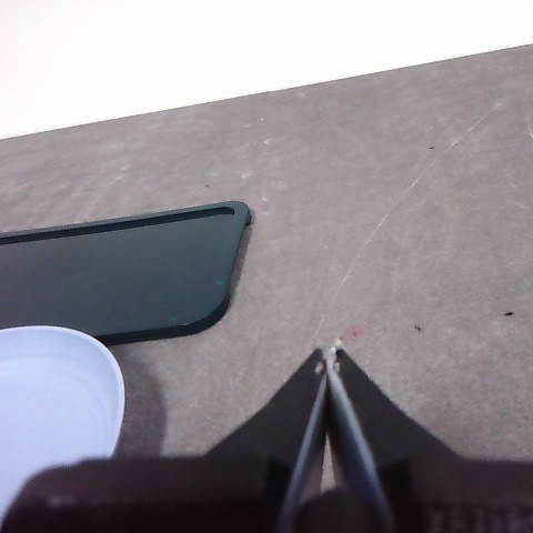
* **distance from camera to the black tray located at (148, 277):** 0.375 m
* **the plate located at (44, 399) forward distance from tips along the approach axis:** 0.144 m
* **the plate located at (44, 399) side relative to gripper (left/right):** Left
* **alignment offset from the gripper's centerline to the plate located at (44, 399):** Left 0.167 m, then down 0.109 m
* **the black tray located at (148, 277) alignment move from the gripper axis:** Left 0.135 m, then down 0.072 m
